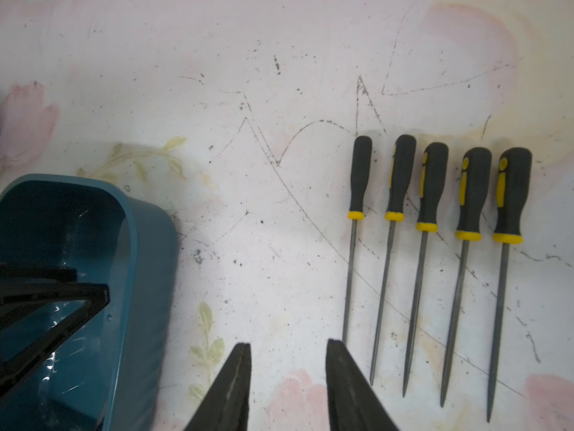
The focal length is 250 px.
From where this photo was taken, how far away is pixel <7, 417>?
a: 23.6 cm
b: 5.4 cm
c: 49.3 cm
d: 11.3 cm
a: 23.6 cm
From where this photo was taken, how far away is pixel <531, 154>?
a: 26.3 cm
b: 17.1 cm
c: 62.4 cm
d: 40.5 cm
b: 17.1 cm
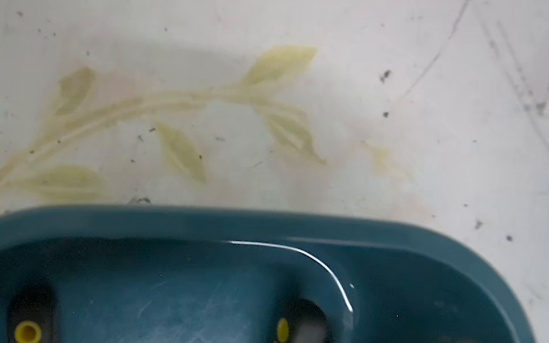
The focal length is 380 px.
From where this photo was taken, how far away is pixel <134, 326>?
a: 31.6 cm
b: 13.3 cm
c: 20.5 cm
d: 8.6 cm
b: 13.3 cm
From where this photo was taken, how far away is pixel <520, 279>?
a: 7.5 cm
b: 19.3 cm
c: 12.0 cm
b: 19.3 cm
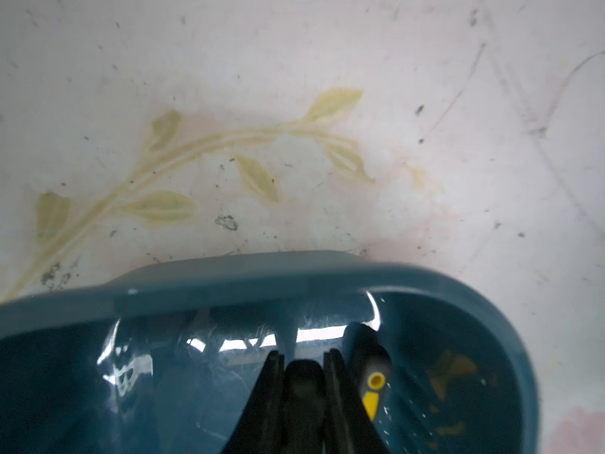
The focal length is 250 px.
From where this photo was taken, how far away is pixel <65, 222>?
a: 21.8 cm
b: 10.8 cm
b: 10.8 cm
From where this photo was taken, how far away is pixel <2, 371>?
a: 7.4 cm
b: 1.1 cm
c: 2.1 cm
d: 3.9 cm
a: 7.4 cm
